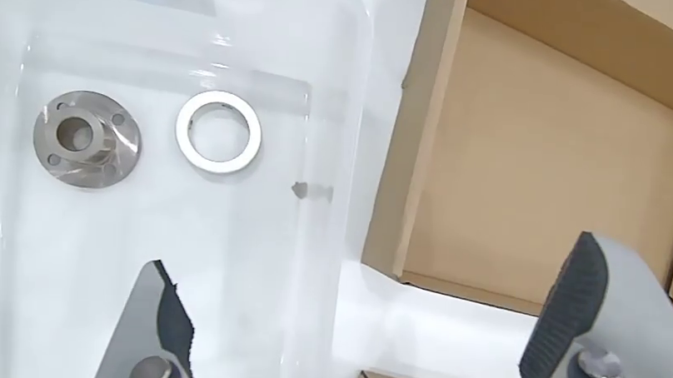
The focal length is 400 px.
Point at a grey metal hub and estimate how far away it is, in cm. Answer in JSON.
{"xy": [86, 140], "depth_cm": 22.1}
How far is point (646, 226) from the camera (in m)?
0.349
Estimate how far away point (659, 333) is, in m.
0.077
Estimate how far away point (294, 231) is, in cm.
26.8
